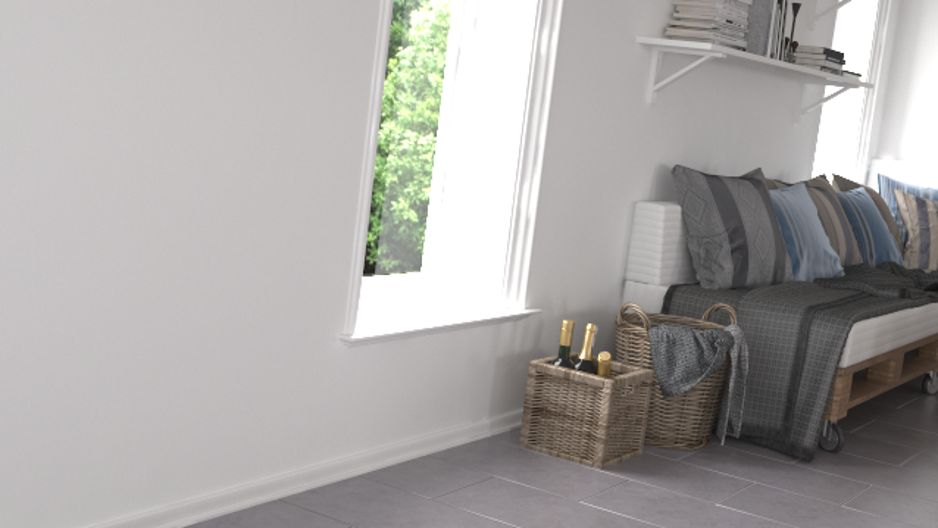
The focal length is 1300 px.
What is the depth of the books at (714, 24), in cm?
456.2
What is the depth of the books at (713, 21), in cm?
454.7
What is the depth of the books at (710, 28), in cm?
455.6
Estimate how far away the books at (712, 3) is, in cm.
455.7
